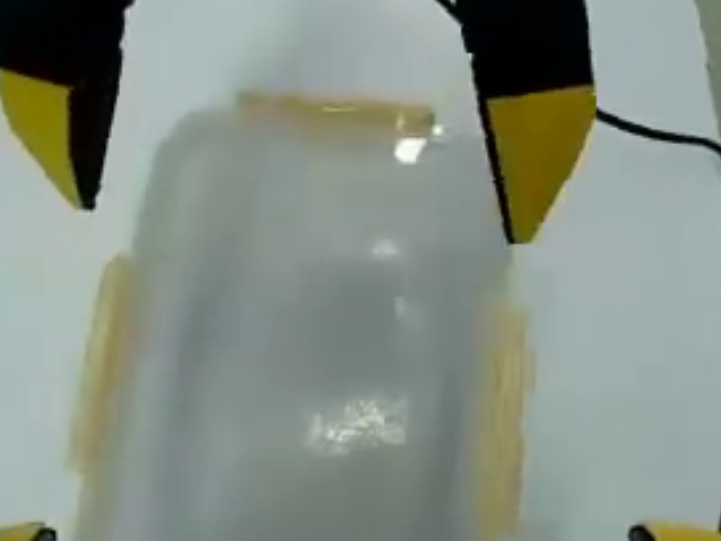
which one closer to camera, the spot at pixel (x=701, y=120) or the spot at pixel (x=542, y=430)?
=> The spot at pixel (x=542, y=430)
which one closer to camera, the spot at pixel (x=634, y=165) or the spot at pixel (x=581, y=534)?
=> The spot at pixel (x=581, y=534)
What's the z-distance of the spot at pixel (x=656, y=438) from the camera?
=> Around 20.3 cm
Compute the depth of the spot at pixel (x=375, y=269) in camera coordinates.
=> Around 22.8 cm
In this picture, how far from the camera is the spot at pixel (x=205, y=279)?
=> Around 22.5 cm
